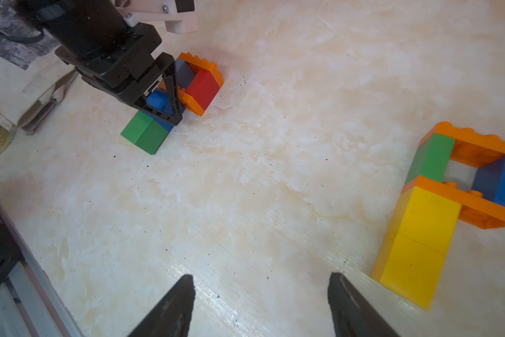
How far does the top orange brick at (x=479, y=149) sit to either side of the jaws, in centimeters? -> 18.0 cm right
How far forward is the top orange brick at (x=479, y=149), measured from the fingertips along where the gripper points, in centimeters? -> roughly 9.5 cm
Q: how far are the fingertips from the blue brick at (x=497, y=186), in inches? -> roughly 7.5 in
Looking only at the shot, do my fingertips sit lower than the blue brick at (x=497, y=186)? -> yes
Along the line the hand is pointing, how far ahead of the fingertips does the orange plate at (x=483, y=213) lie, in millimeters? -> roughly 60 mm
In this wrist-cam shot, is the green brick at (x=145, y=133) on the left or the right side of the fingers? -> left
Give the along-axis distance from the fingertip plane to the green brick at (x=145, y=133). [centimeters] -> roughly 18.8 cm
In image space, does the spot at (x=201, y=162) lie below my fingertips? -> no
